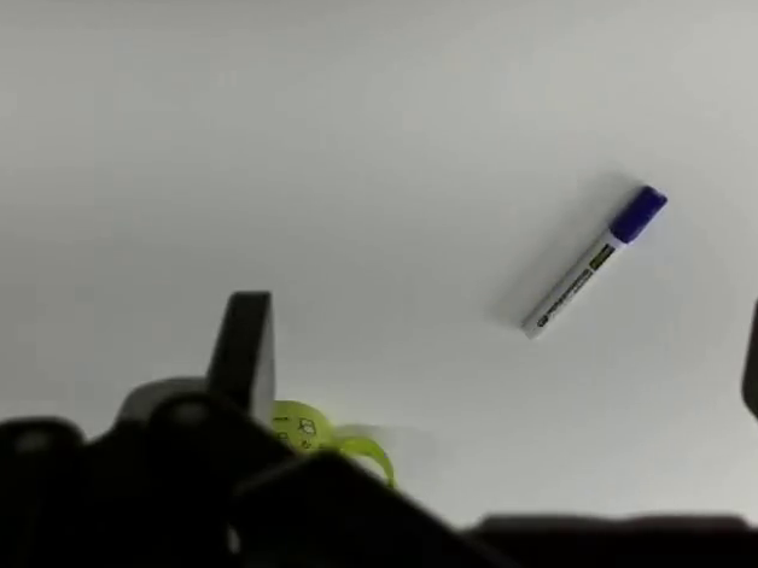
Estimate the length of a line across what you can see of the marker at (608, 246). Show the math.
Actual size ~ 13.0 cm
Endpoints: (529, 336), (658, 191)
Apparent size = sqrt((658 - 529)**2 + (336 - 191)**2) = 194 px
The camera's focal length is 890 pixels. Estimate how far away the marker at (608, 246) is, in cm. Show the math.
Depth = focal length * actual size / apparent size = 890 * 13.0 / 194 = 59.6 cm
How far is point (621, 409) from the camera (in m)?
0.678
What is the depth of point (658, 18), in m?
0.508
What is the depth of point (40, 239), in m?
0.534
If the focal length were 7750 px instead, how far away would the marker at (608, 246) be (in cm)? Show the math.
Depth = focal length * actual size / apparent size = 7750 * 13.0 / 194 = 519.3 cm
